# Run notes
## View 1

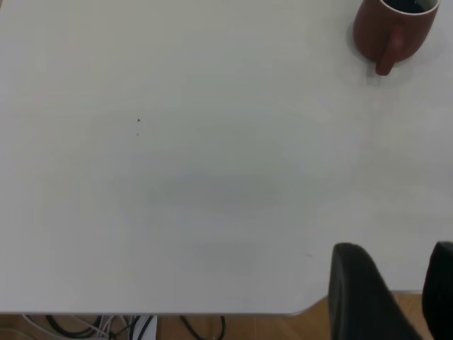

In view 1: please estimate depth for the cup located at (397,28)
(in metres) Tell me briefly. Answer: Depth: 0.517m.
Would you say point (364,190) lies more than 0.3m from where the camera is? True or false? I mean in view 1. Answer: True.
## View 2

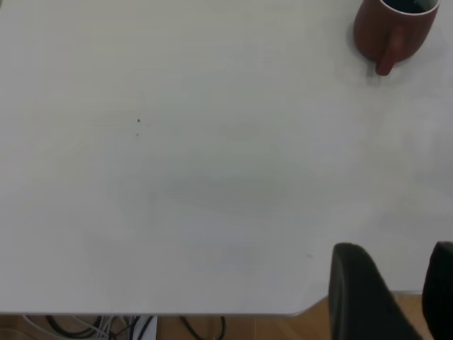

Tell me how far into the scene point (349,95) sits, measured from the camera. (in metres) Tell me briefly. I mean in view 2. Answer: 0.555m, roughly.
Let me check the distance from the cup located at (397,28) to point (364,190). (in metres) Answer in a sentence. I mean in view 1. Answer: It comes to 0.197m.
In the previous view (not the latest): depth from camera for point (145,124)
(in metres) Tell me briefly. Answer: Maybe 0.530m.
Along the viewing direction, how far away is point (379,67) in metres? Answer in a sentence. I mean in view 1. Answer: It's roughly 0.546m from the lens.
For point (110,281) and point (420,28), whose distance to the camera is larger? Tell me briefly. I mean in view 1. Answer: Point (420,28).
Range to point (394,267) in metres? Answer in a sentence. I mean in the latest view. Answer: It's roughly 0.461m from the lens.
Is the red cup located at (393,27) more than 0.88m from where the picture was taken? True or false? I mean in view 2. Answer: False.
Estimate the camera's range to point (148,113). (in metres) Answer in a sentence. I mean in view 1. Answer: It's 0.537m away.
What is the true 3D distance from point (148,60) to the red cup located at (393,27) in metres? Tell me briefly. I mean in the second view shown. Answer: Roughly 0.306m in a straight line.
